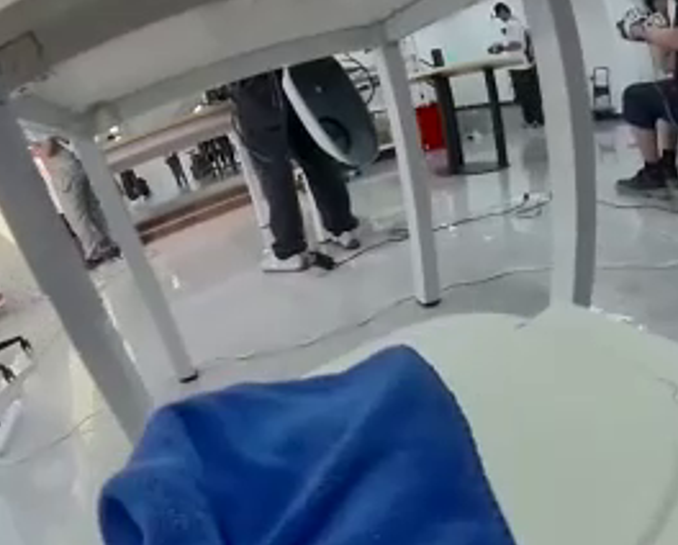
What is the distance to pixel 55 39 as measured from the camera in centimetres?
32.5

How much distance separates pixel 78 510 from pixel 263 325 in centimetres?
80.6

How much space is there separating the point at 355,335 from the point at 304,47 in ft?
2.340

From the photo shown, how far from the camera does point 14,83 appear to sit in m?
0.321

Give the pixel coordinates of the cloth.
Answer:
(353, 497)

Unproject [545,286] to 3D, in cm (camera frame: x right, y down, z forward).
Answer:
(60.4, 1.8, 117.9)

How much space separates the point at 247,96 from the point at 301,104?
9.51 inches

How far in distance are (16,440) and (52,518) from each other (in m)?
0.469

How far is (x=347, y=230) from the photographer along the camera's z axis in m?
1.801

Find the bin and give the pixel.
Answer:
[661,448]

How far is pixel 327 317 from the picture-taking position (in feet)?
3.992

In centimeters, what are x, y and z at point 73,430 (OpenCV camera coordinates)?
(-72.5, 41.9, 83.9)

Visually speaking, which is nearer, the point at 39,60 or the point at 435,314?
the point at 39,60

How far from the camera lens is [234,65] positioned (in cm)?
85.2

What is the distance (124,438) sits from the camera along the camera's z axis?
0.782 m

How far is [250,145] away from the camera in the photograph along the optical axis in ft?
5.001

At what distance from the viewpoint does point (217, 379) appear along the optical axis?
0.989 m
